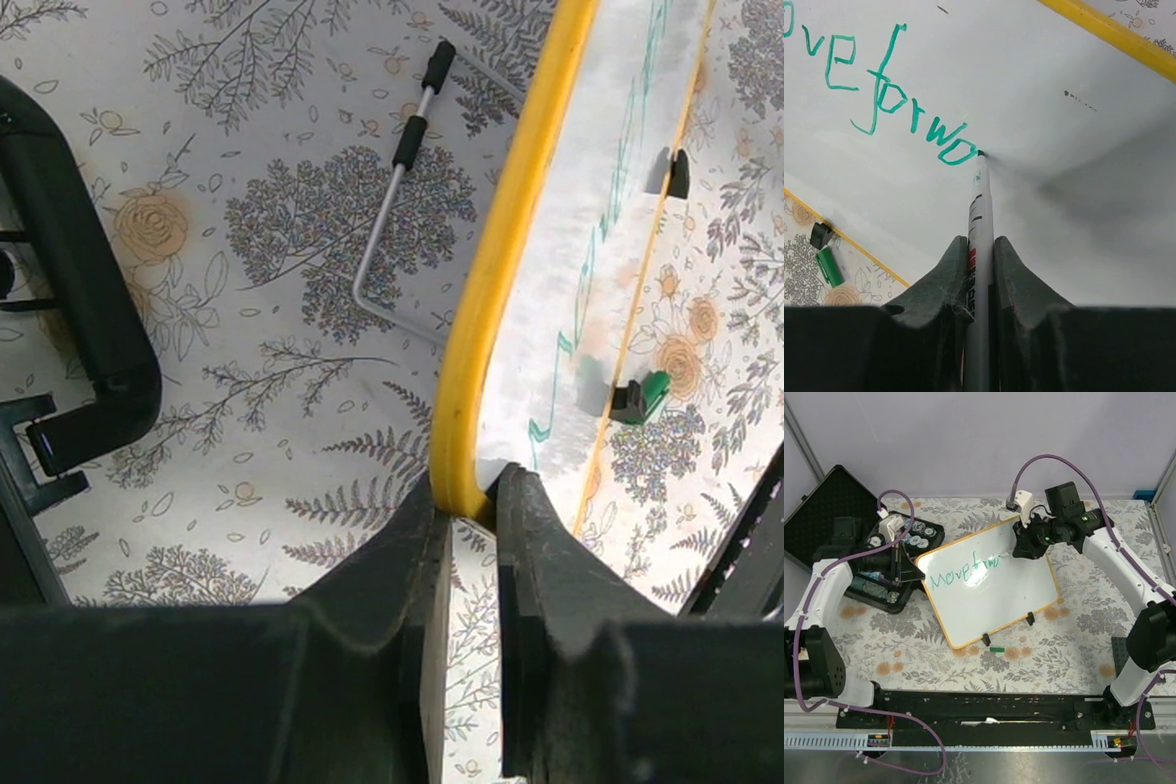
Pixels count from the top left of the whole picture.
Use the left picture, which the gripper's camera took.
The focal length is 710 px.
the metal hex key near (x=379, y=226) left-right relation to gripper ... left
gripper approach distance the metal hex key near (x=379, y=226) (millimeters) ... 201
